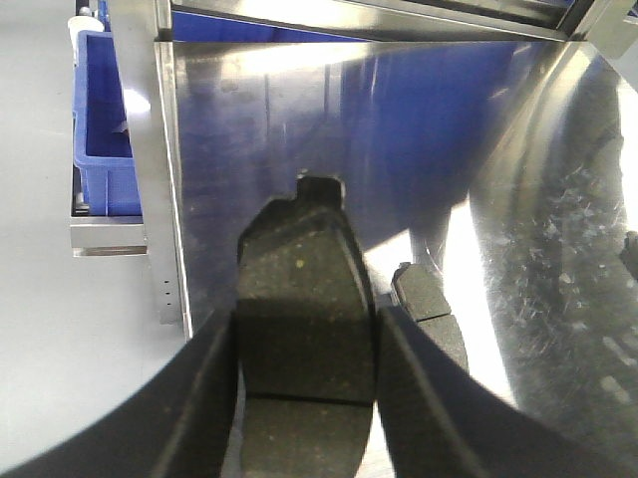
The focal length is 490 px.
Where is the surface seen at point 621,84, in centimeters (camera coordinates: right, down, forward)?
(41.9, -18.0, 66.1)

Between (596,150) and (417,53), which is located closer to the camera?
(596,150)

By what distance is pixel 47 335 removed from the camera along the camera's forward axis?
3.632ft

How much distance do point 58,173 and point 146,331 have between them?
54.7cm

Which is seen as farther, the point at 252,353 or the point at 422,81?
the point at 422,81

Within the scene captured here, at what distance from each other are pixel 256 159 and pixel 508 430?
16.14 inches

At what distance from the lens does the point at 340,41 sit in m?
0.636

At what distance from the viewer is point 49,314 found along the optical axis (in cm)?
113.4

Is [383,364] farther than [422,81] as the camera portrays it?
No

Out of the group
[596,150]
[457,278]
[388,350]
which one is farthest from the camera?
[596,150]

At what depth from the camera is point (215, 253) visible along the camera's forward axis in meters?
0.396

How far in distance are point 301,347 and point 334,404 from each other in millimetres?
17

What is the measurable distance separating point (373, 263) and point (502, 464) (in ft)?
1.156

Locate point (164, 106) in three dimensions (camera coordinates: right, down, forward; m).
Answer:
(-0.142, -0.112, 0.491)

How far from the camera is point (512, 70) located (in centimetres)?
63.8

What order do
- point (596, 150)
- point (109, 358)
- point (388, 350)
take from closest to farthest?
point (388, 350) → point (596, 150) → point (109, 358)

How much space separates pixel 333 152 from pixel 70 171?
44.50 inches

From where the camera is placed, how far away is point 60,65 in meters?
1.634

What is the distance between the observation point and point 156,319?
1.173 metres

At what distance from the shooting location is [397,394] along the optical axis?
9.7 centimetres

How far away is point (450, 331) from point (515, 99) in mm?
352

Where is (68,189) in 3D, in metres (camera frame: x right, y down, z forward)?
(-0.651, -0.079, 1.347)

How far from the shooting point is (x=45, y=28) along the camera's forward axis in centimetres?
173.3
